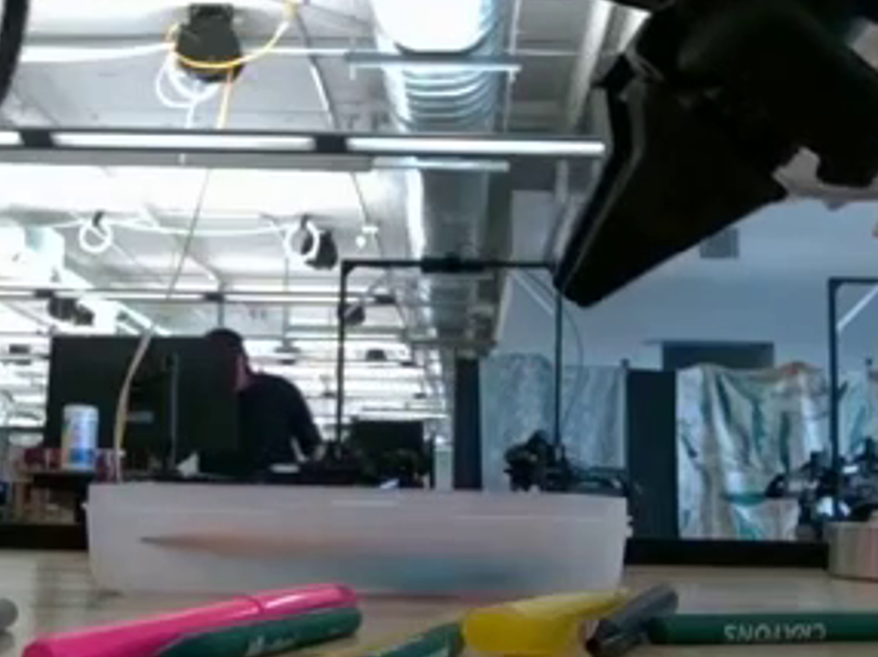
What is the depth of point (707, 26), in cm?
28.4
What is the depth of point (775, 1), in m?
0.266
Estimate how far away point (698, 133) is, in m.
0.316
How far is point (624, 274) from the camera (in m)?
0.354
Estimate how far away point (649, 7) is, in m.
0.363
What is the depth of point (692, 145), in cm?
33.4
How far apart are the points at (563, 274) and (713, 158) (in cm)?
7.6
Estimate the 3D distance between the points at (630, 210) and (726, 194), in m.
0.032
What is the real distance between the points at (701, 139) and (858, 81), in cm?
5.6
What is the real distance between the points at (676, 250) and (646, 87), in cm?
5.8
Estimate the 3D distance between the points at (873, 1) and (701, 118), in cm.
7.5
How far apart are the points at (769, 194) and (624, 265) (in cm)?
5.4
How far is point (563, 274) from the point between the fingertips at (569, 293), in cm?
1.2
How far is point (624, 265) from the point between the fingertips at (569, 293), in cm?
2.8
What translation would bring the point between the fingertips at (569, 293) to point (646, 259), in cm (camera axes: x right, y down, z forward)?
2.4, -0.9, -2.3
